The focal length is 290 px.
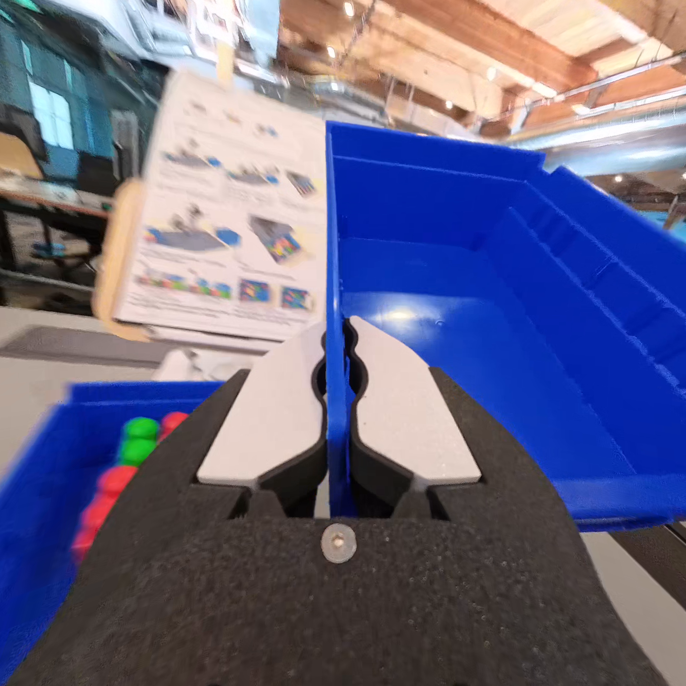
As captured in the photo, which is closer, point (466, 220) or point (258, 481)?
point (258, 481)

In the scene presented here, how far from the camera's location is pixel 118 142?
147.2cm

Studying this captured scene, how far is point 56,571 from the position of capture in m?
0.248

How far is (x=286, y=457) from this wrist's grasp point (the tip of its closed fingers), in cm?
8.5

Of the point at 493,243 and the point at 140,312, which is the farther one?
the point at 140,312

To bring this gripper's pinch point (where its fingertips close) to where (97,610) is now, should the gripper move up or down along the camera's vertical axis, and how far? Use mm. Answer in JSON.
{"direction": "down", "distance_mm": 51}

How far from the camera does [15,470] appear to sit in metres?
0.218

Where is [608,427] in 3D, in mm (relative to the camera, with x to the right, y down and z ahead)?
(180, 57, 195)

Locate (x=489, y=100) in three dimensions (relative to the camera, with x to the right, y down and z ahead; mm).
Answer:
(2337, -3863, 4586)

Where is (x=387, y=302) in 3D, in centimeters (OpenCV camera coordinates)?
(4.0, -3.7, 25.9)

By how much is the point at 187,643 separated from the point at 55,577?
1.123 ft

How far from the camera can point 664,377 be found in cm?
16.8

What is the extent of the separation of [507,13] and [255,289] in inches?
195.88

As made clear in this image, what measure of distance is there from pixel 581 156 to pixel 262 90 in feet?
16.438

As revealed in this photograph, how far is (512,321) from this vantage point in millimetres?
259

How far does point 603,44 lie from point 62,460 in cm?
563.5

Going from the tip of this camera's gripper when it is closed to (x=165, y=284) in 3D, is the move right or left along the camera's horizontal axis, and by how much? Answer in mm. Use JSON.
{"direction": "left", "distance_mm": 250}

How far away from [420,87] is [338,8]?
1519mm

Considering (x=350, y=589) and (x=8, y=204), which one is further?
(x=8, y=204)

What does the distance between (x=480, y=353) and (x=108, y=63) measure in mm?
6794

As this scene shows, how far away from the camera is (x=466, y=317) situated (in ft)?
0.843

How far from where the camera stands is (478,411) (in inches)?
3.11

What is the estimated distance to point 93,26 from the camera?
380.7 cm

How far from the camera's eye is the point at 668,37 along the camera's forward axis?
256.4cm

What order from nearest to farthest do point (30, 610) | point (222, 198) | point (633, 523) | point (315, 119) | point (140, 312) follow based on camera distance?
1. point (633, 523)
2. point (30, 610)
3. point (140, 312)
4. point (222, 198)
5. point (315, 119)

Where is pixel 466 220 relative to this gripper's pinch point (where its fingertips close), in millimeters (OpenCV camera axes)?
(134, -122, 167)

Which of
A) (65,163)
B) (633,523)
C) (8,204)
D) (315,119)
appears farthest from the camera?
(65,163)
